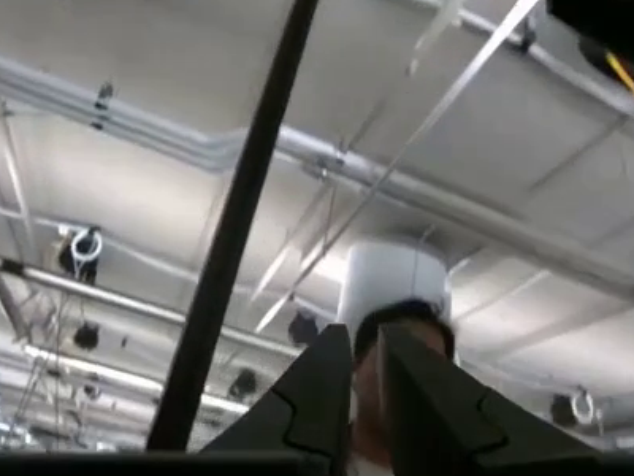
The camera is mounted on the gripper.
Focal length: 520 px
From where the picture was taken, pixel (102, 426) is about 7.23 meters away.
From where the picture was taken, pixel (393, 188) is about 2.66 meters away.
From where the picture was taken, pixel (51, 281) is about 3.35 meters away.
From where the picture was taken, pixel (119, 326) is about 5.70 meters away.
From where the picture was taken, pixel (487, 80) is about 2.30 meters away.
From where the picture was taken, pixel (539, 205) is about 2.90 meters away.
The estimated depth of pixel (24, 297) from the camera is 5.30 meters.
